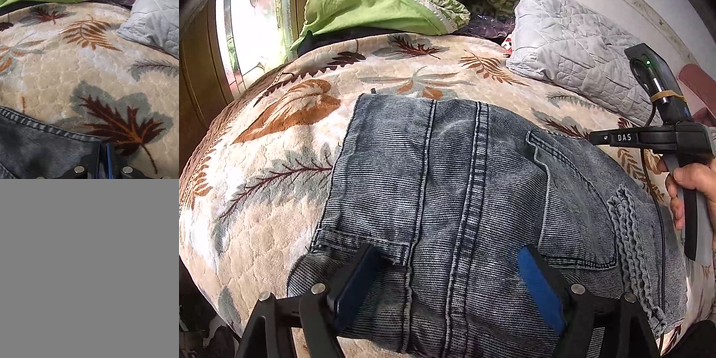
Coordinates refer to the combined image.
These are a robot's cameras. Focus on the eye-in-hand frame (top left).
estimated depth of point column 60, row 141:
5 inches
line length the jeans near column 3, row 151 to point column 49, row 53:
7 inches
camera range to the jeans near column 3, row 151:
4 inches
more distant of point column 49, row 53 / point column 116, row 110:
point column 49, row 53
